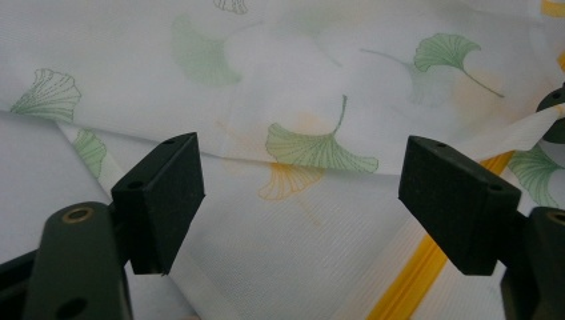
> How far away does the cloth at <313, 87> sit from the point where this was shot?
Maybe 16.8 cm.
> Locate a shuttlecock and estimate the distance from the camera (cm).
I don't see the shuttlecock anywhere in the frame.
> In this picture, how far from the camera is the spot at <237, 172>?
About 13.7 cm.
